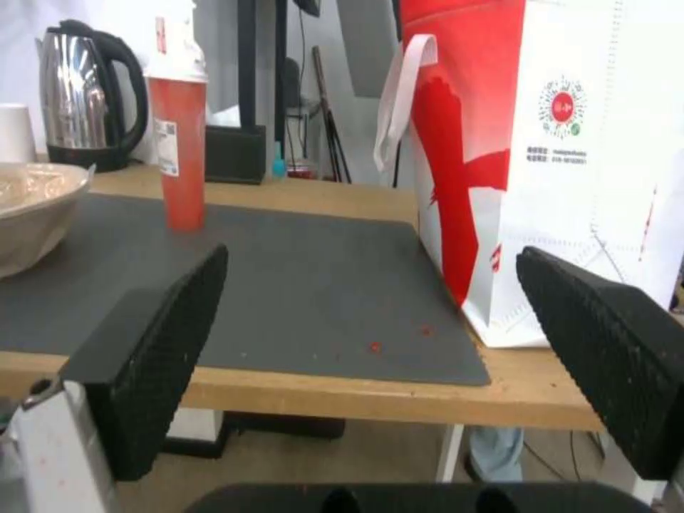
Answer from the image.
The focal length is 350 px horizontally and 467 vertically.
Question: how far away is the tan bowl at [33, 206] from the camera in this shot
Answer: 37.0 centimeters.

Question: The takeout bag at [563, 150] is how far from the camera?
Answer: Roughly 33.9 centimeters.

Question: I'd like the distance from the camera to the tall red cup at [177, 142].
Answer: Maybe 51.1 centimeters.

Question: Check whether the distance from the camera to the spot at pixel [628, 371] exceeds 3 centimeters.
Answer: yes

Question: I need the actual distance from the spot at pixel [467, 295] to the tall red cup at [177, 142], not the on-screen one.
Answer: That's roughly 43.8 centimeters.

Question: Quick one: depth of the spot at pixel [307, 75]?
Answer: 297.7 centimeters, roughly.

